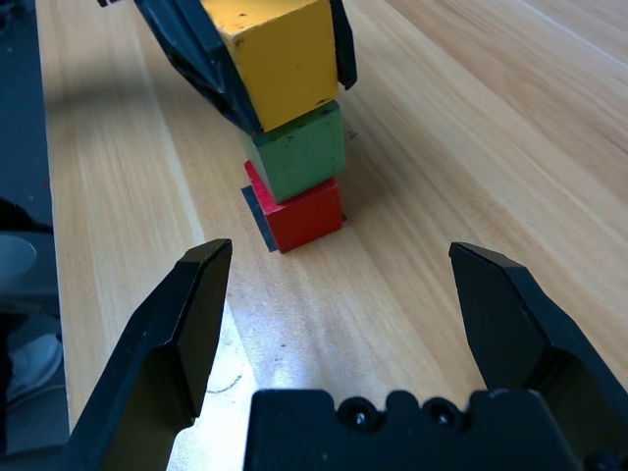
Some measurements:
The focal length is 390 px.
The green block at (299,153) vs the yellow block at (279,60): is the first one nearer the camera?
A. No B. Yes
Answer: A
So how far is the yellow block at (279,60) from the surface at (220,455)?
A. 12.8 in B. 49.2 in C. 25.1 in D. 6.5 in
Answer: D
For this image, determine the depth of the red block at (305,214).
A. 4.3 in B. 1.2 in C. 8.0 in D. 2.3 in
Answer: C
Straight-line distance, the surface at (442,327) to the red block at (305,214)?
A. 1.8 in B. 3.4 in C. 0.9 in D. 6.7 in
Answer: B
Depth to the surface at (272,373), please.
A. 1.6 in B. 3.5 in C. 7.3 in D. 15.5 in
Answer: C
